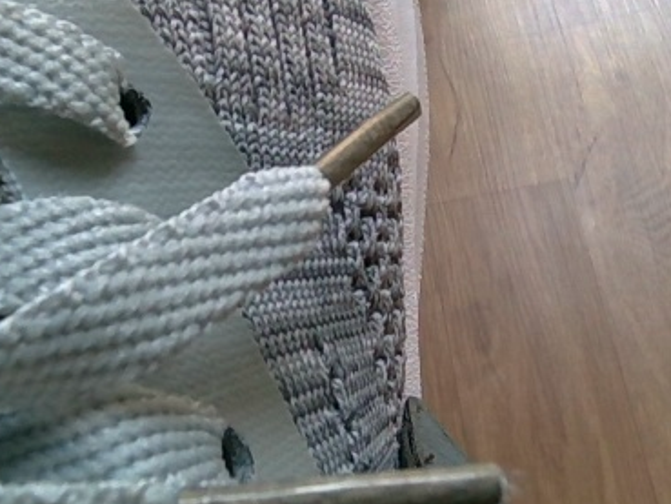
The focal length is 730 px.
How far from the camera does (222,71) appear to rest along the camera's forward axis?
0.278ft

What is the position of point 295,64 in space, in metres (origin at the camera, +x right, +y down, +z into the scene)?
(-0.005, -0.024, 0.091)

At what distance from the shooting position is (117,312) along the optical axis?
6.0 centimetres

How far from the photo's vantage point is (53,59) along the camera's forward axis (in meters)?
0.070

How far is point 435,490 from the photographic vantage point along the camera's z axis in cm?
6.5

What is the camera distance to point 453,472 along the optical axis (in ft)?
0.220

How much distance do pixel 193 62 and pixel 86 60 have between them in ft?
0.048

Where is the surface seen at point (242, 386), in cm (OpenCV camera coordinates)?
(-1.0, 1.4, 7.8)

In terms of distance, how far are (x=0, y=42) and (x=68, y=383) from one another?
0.033 metres

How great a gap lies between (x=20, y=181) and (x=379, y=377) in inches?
1.91

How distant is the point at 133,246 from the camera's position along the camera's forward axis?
0.062m

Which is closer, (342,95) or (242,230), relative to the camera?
(242,230)

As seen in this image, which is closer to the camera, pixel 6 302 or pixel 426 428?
pixel 6 302

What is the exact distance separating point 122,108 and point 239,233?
0.96 inches

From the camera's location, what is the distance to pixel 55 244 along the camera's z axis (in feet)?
0.205

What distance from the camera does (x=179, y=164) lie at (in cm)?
7.8

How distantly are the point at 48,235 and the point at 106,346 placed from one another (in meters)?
0.011

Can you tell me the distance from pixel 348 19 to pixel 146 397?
0.060m

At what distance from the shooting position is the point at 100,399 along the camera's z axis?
0.204 feet

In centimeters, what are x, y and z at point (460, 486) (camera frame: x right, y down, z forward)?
(1.1, 2.1, 6.6)
